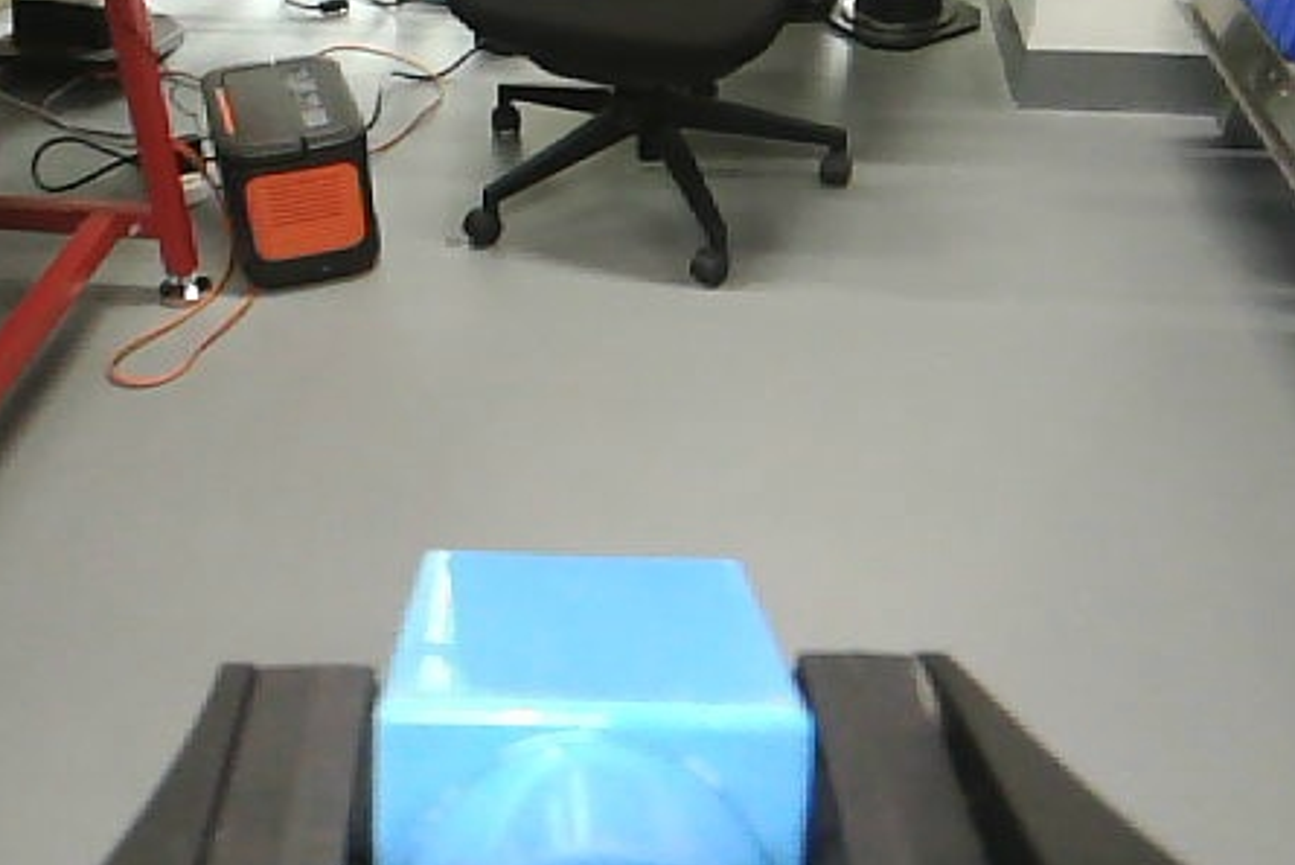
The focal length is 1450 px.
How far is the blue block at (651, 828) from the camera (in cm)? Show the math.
Actual size ≈ 2.9 cm
Endpoints: (373, 828), (804, 828)
Size in pixels = 804 - 373 = 431 px
Depth = focal length × actual size / size in pixels = 1450 × 2.9 / 431 = 9.8 cm
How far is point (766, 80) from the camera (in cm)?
269.5
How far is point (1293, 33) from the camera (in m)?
1.89
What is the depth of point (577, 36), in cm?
196.5
